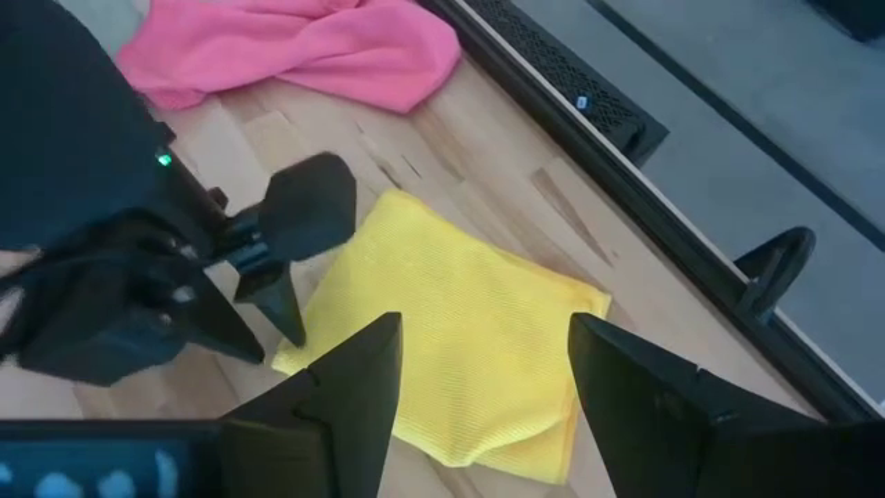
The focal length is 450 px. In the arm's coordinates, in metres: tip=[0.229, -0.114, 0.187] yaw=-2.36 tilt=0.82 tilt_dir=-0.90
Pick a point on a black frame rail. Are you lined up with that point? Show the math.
Black frame rail: at (806, 371)
Spot straight below the gripper: (426, 415)
Error right in the image ~ 0.273 m
Error up in the image ~ 0.031 m
Image right, in the arm's axes = (cos(yaw), sin(yaw)) = (cos(-2.36), sin(-2.36)) = (-0.710, -0.704)
Image up, in the arm's axes = (-sin(yaw), cos(yaw)) = (0.704, -0.710)
Move = error right * image right + error up * image up = 0.273 * (-0.710, -0.704) + 0.031 * (0.704, -0.710) = (-0.172, -0.214) m
Goal = tip + move = (0.229, -0.114) + (-0.172, -0.214) = (0.057, -0.328) m
Length of the move = sqrt((-0.172)**2 + (-0.214)**2) = 0.275 m
Lined up (within 0.02 m)? 0.275 >= 0.02, so no
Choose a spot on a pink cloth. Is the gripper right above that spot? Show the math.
Pink cloth: at (369, 50)
Spot straight below the gripper: (426, 415)
Error right in the image ~ -0.058 m
Error up in the image ~ 0.310 m
Image right, in the arm's axes = (cos(yaw), sin(yaw)) = (cos(-2.36), sin(-2.36)) = (-0.710, -0.704)
Image up, in the arm's axes = (-sin(yaw), cos(yaw)) = (0.704, -0.710)
Move = error right * image right + error up * image up = -0.058 * (-0.710, -0.704) + 0.310 * (0.704, -0.710) = (0.259, -0.179) m
Goal = tip + move = (0.229, -0.114) + (0.259, -0.179) = (0.488, -0.293) m
Length of the move = sqrt(0.259**2 + (-0.179)**2) = 0.315 m
Lined up (within 0.02 m)? 0.315 >= 0.02, so no
